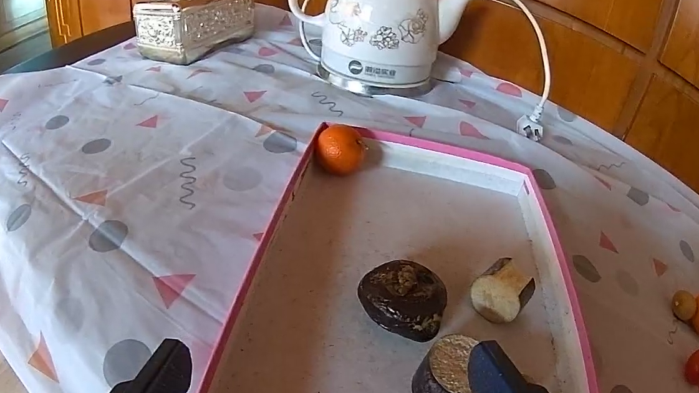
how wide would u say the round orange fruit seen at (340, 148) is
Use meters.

about 0.036 m

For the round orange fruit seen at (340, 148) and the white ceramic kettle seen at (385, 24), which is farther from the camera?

the white ceramic kettle

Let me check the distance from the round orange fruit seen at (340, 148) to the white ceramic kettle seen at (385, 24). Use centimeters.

about 20.1 cm

